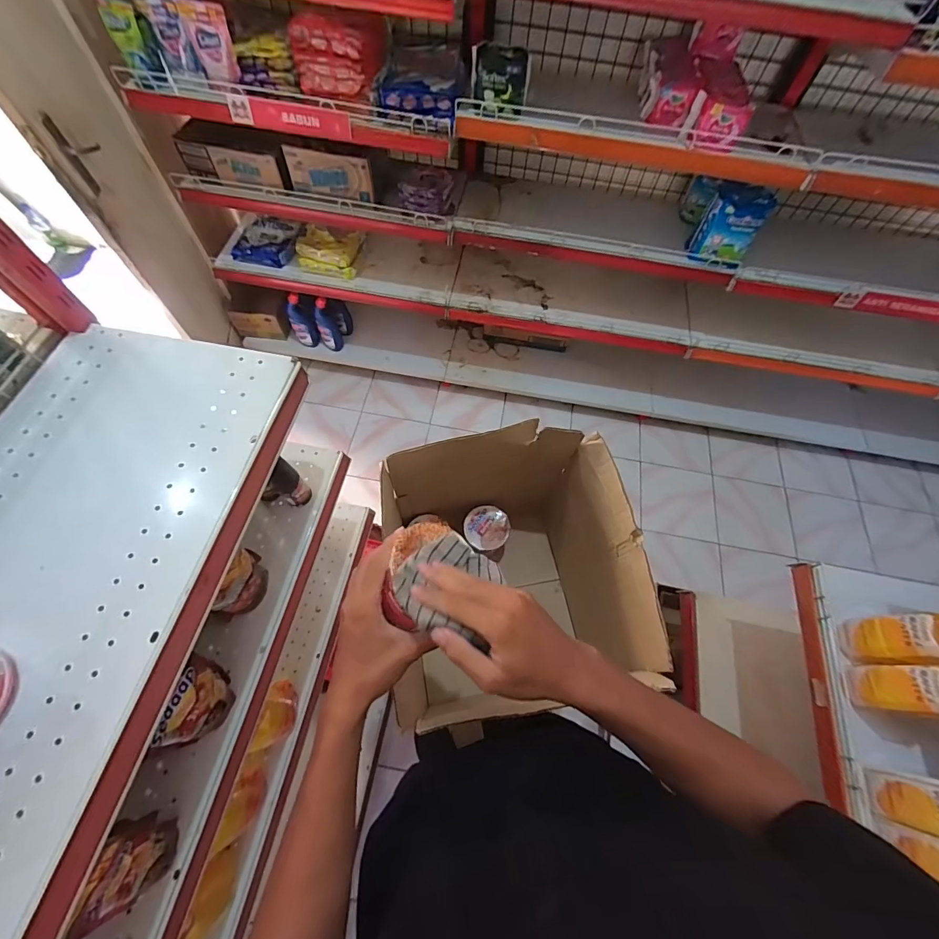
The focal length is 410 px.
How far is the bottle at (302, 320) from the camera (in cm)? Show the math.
Opposite edges: (295, 293), (308, 347)
Real size ~ 22.3 cm
Size in pixels = sqrt((308 - 295)**2 + (347 - 293)**2) = 56 px
Depth = focal length * real size / size in pixels = 410 * 22.3 / 56 = 163.3 cm
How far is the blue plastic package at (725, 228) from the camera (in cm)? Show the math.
Opposite edges: (752, 190), (707, 263)
Real size ~ 23.9 cm
Size in pixels = sqrt((752 - 707)**2 + (263 - 190)**2) = 86 px
Depth = focal length * real size / size in pixels = 410 * 23.9 / 86 = 113.9 cm
